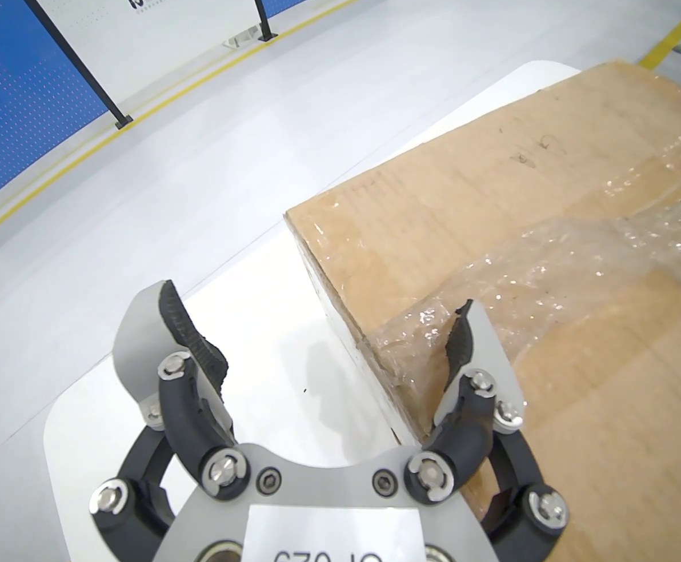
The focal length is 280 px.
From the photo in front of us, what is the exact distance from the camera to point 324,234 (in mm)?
153

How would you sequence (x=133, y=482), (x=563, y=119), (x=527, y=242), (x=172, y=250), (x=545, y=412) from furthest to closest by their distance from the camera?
(x=172, y=250)
(x=563, y=119)
(x=527, y=242)
(x=545, y=412)
(x=133, y=482)

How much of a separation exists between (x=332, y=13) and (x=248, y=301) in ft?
10.16

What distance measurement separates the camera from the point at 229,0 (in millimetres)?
1985

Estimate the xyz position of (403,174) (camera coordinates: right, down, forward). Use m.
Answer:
(0.038, -0.065, 0.170)

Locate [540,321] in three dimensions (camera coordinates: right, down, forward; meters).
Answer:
(0.086, 0.017, 0.119)

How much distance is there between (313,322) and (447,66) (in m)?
2.05

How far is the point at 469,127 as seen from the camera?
183 mm

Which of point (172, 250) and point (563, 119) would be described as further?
point (172, 250)

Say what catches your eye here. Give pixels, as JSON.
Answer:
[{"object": "loose clear tape", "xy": [540, 257]}]

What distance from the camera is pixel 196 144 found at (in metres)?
1.68

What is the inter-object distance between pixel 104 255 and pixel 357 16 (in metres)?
2.63

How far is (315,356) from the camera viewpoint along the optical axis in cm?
29.0

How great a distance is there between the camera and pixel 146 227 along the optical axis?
1390 millimetres

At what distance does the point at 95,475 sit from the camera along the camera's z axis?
0.807 ft

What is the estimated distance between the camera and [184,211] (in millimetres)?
1403

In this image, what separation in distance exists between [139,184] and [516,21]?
2745 mm

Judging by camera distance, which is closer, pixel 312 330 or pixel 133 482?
pixel 133 482
